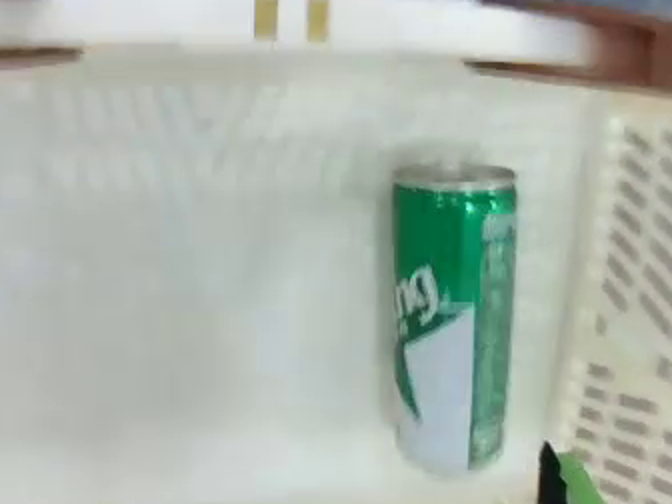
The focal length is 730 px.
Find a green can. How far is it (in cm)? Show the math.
Location: (457, 315)
Edges: (395, 320), (511, 320)
Apparent size = 511 - 395 = 116 px
True size ≈ 5.0 cm
Distance from the camera = focal length · true size / apparent size = 730 · 5.0 / 116 = 31.5 cm
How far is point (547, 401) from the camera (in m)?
0.361
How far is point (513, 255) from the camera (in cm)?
29.0
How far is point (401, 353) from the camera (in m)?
0.316
